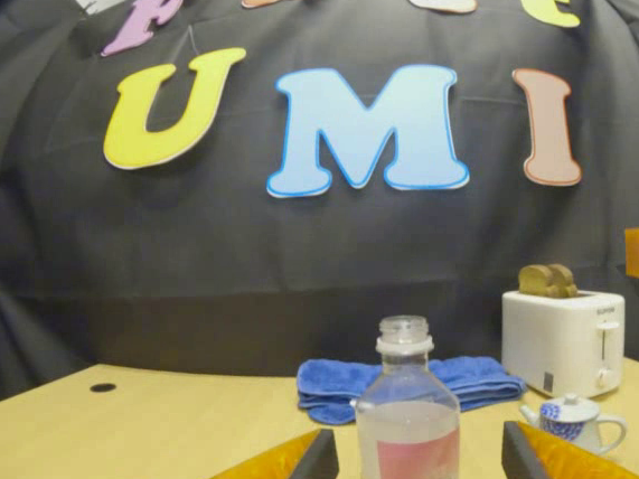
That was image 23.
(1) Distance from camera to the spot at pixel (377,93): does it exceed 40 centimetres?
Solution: yep
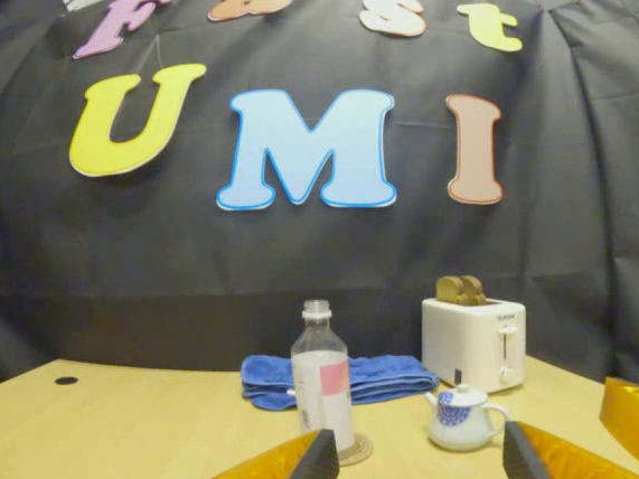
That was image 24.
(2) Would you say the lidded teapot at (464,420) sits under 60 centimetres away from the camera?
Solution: yep
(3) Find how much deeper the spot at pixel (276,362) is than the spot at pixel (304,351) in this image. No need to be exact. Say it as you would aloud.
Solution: twenty-eight centimetres
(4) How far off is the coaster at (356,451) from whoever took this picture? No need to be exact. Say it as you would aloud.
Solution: thirty-seven centimetres
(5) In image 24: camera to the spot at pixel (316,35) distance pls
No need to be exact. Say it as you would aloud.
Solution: eighty-two centimetres
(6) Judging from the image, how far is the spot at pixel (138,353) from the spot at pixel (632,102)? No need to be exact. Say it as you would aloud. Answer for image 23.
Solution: one hundred forty-five centimetres
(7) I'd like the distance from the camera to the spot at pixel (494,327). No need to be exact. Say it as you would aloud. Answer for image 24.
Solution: fifty-two centimetres
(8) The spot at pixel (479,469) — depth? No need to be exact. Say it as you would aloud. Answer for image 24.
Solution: twenty-nine centimetres
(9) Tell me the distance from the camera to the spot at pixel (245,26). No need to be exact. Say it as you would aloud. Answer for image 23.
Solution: seventy-six centimetres
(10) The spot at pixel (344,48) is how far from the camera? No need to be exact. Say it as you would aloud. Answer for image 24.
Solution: eighty-two centimetres
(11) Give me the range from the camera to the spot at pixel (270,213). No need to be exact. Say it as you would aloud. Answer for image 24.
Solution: seventy-six centimetres
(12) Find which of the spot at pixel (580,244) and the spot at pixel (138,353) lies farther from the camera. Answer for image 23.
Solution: the spot at pixel (138,353)
